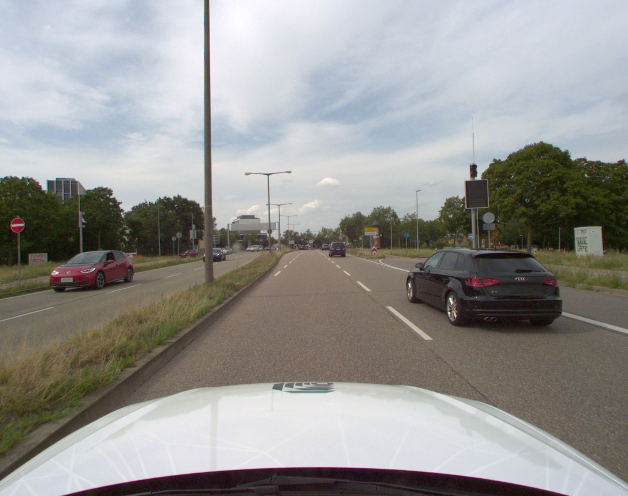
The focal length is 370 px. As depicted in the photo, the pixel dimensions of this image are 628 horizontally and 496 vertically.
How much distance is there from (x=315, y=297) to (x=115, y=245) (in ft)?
206

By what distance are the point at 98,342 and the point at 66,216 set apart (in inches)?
2318

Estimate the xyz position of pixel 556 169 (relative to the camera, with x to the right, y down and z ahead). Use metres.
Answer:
(23.83, -7.69, 38.02)

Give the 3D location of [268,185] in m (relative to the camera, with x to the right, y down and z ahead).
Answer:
(-5.71, -7.48, 44.81)

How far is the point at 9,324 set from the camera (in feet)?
25.7

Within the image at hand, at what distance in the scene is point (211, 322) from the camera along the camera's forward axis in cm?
704

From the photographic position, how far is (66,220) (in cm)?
5215

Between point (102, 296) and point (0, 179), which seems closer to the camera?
point (102, 296)

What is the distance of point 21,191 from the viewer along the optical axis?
1887 inches

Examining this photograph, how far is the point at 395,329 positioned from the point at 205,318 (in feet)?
11.2

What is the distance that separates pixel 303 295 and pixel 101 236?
64.4 m

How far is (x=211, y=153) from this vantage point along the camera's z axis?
33.6ft

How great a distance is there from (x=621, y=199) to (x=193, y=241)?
62.2 m

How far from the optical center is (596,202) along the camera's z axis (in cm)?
3712

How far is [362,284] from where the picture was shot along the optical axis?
44.7 ft

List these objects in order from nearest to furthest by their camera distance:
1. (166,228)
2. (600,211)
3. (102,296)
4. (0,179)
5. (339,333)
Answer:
(339,333)
(102,296)
(600,211)
(0,179)
(166,228)

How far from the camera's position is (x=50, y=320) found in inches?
316

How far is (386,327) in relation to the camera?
22.1 feet

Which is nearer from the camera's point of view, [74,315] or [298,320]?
[298,320]

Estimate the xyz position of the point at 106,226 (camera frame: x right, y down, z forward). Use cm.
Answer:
(-3251, -330, 5682)

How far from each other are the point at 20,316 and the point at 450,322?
987 centimetres

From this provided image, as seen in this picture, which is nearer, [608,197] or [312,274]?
[312,274]

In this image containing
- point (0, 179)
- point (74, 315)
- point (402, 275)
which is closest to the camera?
point (74, 315)
